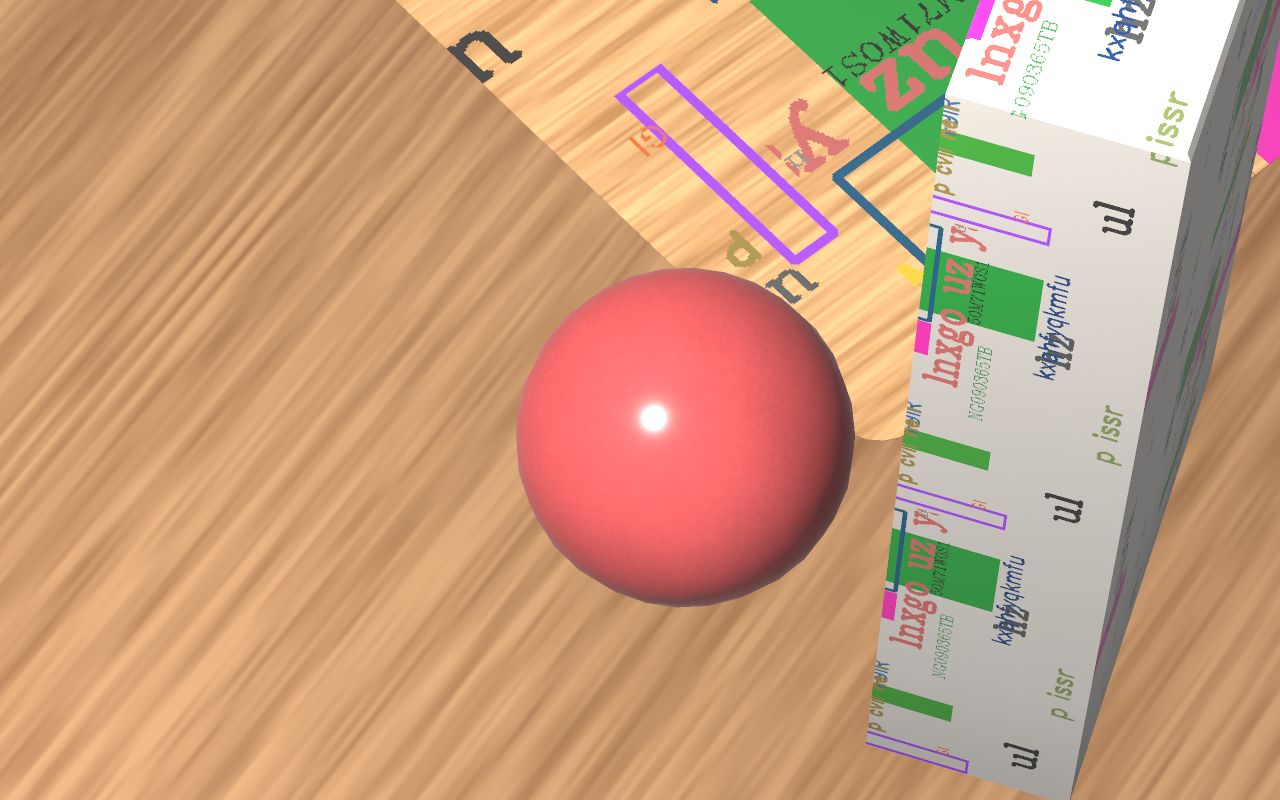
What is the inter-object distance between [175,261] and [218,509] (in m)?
0.05

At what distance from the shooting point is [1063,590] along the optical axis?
0.87 m

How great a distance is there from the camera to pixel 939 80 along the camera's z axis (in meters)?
1.01

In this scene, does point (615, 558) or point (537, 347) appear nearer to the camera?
point (615, 558)

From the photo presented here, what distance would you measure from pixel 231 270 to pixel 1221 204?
20.0 centimetres

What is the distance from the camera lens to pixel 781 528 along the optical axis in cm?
91.5

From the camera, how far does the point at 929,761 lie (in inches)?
36.71

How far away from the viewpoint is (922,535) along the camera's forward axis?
0.87m

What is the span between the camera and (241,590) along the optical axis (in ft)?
3.11

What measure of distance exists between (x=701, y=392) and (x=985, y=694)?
0.07 metres

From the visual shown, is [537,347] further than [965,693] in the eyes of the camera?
Yes

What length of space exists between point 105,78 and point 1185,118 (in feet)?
0.95

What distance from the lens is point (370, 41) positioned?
101.1cm

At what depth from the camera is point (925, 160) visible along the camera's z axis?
1000 mm

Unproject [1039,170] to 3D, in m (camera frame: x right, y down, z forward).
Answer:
(0.056, -0.032, 0.784)

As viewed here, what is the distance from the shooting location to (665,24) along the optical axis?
3.329 feet

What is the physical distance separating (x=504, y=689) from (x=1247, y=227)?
0.16 meters

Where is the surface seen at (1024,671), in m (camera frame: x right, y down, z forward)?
(0.062, 0.044, 0.898)

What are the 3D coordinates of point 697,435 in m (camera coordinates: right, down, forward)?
(0.009, 0.006, 0.906)

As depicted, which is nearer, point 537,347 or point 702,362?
point 702,362

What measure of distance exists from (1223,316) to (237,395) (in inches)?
6.86
